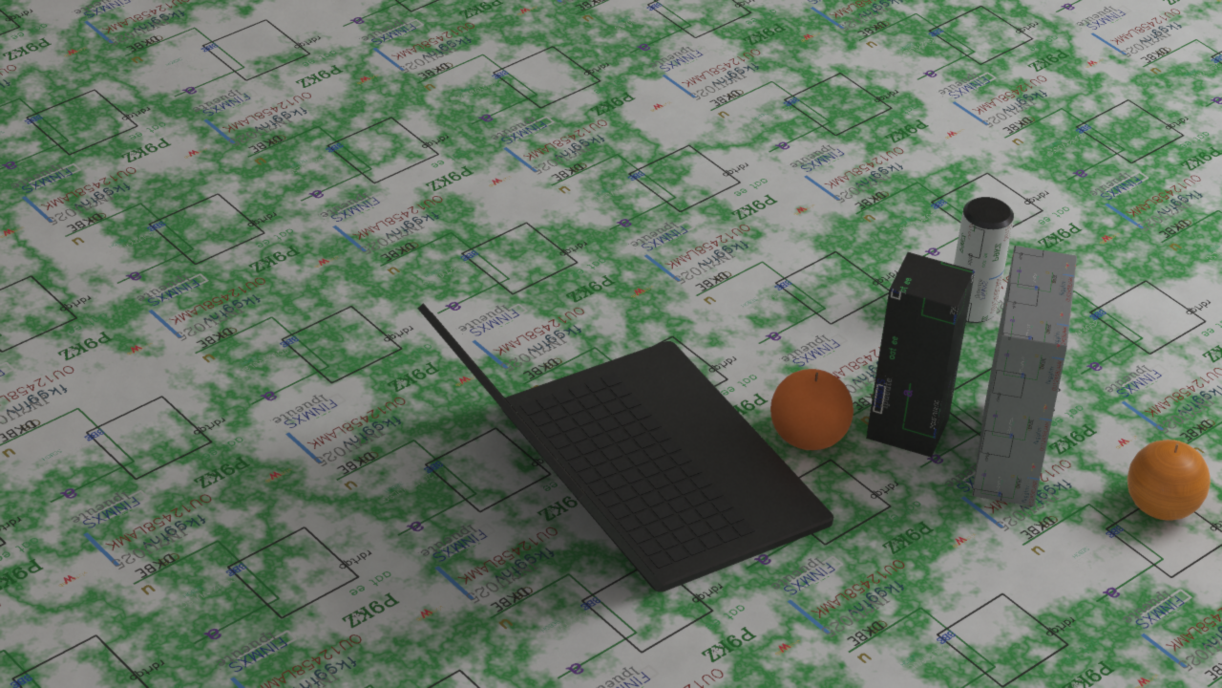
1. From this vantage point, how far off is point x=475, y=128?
3.52 m
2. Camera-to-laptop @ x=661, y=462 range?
3.09 m
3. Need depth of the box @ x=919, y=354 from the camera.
3.07 m
